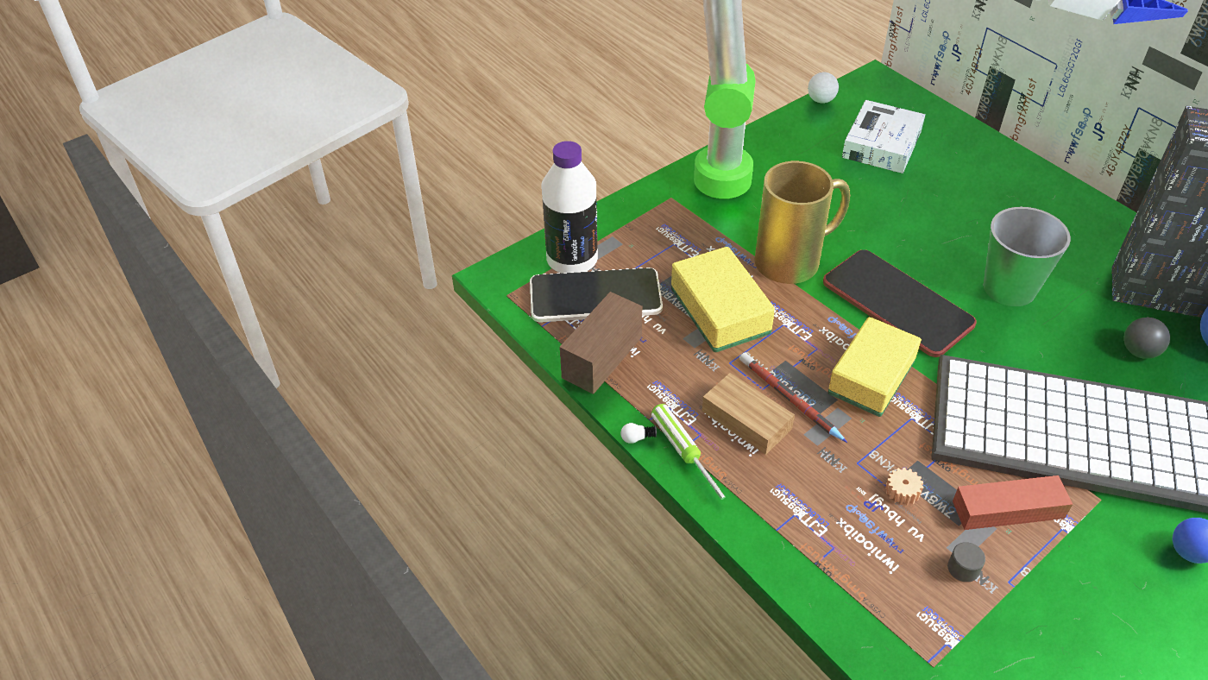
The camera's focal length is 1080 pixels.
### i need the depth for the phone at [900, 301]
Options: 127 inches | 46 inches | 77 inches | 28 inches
46 inches

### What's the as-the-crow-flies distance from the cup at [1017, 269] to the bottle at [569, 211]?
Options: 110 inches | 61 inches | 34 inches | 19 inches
19 inches

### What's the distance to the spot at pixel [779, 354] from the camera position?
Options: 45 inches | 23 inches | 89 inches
45 inches

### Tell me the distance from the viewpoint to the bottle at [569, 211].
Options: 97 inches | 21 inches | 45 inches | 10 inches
45 inches

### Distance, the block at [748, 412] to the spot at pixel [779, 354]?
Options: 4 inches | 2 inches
4 inches

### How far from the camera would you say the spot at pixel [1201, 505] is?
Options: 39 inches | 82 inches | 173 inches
39 inches

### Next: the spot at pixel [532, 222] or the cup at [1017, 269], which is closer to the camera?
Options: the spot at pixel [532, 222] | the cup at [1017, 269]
the cup at [1017, 269]

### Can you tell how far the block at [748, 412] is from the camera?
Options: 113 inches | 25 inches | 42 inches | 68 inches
42 inches

